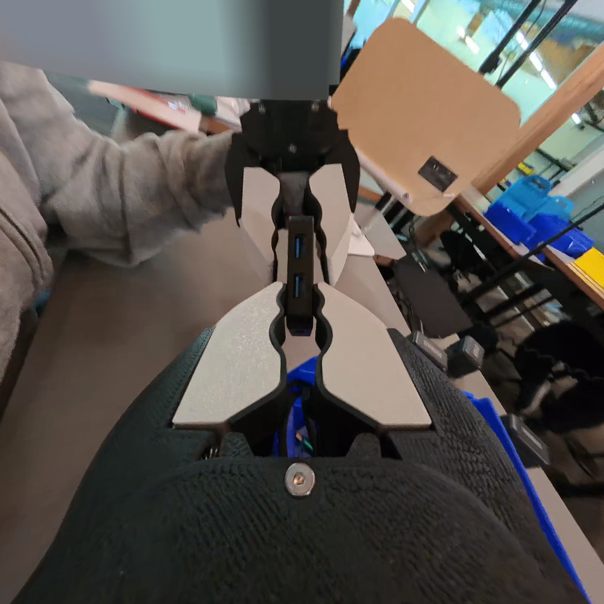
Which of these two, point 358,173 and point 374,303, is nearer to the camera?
point 358,173

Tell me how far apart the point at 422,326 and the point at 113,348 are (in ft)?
2.088

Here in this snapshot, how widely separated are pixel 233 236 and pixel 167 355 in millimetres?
251

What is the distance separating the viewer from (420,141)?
0.521 meters

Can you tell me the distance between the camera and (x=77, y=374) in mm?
243

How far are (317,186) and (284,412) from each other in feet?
0.521

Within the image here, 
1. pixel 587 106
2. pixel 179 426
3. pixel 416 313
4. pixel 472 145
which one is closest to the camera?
pixel 179 426

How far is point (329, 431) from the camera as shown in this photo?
0.077 metres

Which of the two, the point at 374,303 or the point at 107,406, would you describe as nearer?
the point at 107,406

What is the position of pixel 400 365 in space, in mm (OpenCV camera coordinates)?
(31, 20, 80)

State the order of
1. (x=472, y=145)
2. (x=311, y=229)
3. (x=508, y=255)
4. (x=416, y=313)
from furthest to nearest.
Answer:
(x=508, y=255), (x=416, y=313), (x=472, y=145), (x=311, y=229)

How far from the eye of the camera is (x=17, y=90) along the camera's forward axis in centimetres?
21.5

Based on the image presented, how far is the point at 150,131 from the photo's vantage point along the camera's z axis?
527mm

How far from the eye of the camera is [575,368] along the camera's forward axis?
125.6cm

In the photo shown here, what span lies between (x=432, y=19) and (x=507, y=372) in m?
6.066

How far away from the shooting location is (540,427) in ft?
5.589

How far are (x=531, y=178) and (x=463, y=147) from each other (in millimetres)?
1834

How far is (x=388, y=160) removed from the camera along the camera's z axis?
0.549 meters

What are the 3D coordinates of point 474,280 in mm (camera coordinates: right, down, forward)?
(1720, -213, 2548)

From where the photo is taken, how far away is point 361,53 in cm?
51.7

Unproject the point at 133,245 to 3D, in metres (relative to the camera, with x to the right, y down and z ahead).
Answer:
(-0.196, -0.067, 0.298)

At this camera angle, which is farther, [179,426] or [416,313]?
[416,313]

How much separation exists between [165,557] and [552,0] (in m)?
5.695
